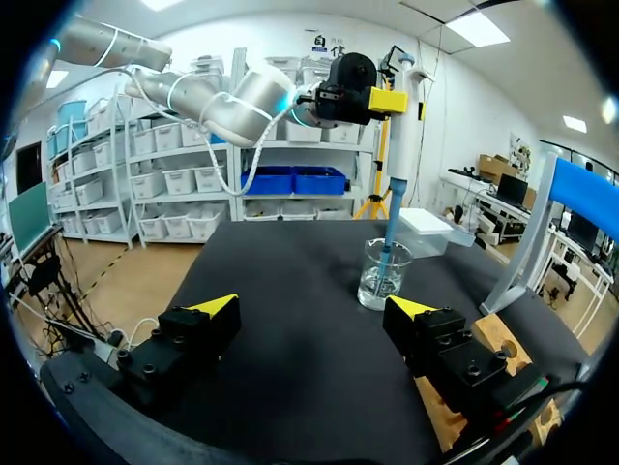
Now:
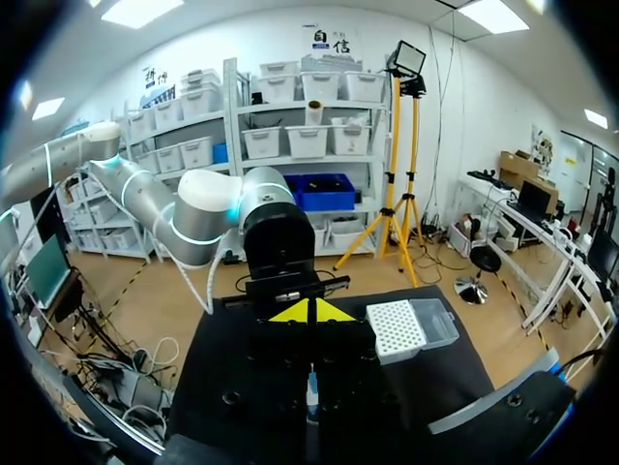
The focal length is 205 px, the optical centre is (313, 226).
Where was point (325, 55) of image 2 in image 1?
[322, 58]
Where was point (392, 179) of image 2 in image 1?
[380, 167]
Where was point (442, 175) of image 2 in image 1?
[424, 174]
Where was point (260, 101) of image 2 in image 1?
hidden
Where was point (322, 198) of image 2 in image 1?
[315, 180]
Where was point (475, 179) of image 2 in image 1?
[456, 175]
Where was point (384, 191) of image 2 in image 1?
[372, 178]
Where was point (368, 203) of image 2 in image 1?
[356, 191]
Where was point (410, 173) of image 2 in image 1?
hidden
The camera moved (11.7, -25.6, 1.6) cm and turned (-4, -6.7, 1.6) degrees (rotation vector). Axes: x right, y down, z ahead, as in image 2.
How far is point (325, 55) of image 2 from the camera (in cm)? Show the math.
Match in image 1: (322, 58)
Lens distortion: too large to triangulate
Depth ≈ 145.1 cm
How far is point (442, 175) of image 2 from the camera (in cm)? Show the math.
Match in image 1: (424, 174)
Lens distortion: too large to triangulate
Depth ≈ 204.3 cm
